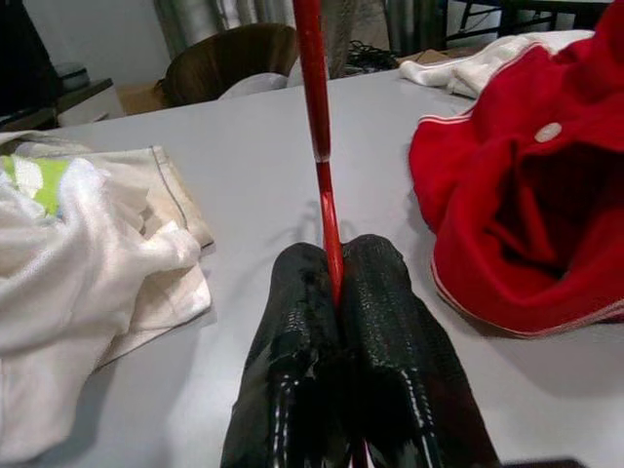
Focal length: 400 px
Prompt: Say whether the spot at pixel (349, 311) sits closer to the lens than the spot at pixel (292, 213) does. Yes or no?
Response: Yes.

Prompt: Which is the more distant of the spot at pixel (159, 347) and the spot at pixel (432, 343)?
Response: The spot at pixel (159, 347).

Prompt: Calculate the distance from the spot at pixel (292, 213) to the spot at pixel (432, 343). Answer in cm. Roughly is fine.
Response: 23 centimetres.

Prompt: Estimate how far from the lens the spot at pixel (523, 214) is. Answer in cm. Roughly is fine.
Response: 19 centimetres.

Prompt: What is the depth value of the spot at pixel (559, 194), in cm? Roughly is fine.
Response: 19 centimetres.

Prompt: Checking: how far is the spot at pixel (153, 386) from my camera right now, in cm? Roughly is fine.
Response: 17 centimetres.

